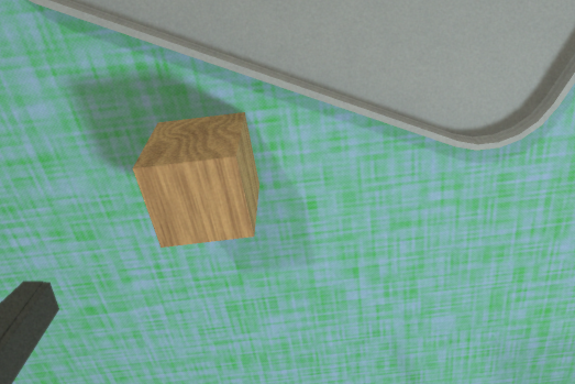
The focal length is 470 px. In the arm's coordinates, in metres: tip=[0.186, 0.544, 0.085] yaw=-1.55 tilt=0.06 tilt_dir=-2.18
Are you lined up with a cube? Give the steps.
Cube: pixel (199, 179)
Where the gripper would land: (301, 43)
Gap right in the image ≈ -0.046 m
Gap up in the image ≈ -0.047 m
Image right, in the arm's axes = (cos(yaw), sin(yaw)) = (cos(-1.55), sin(-1.55)) = (0.021, -1.000)
Image up, in the arm's axes = (-sin(yaw), cos(yaw)) = (1.000, 0.021)
Move = gap right * image right + gap up * image up = -0.046 * (0.021, -1.000) + (-0.047) * (1.000, 0.021) = (-0.048, 0.045) m
New position = tip + move = (0.186, 0.544) + (-0.048, 0.045) = (0.138, 0.589) m
Distance to move = sqrt((-0.048)^2 + 0.045^2) = 0.066 m
Lined up (within 0.02 m)? 0.066 >= 0.02, so no
